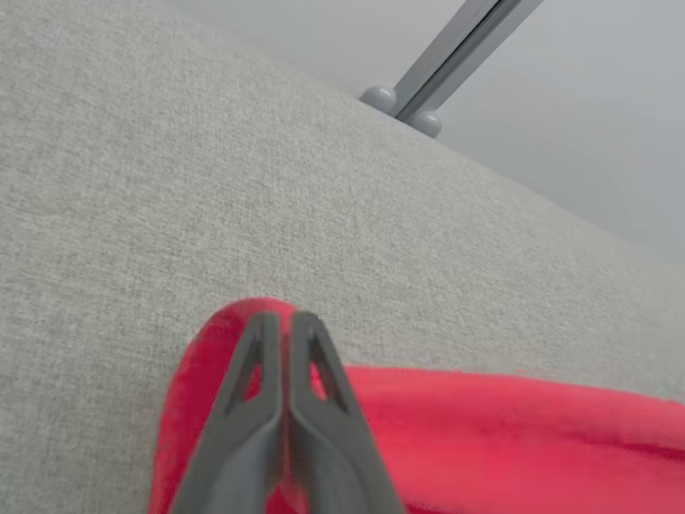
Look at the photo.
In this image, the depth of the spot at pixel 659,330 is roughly 14.4 in.
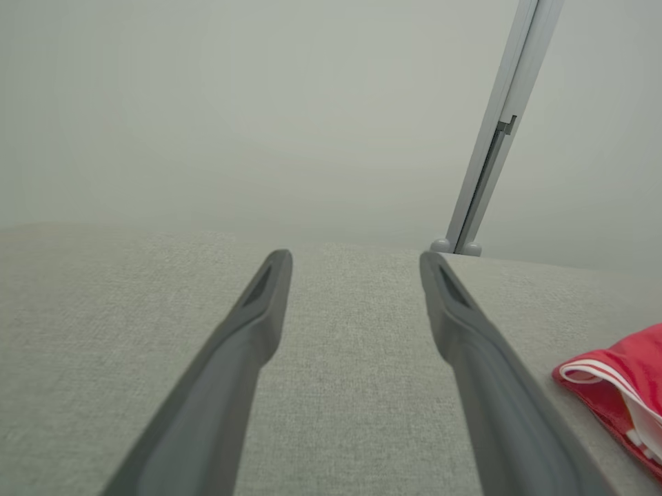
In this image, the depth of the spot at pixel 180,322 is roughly 9.9 in.
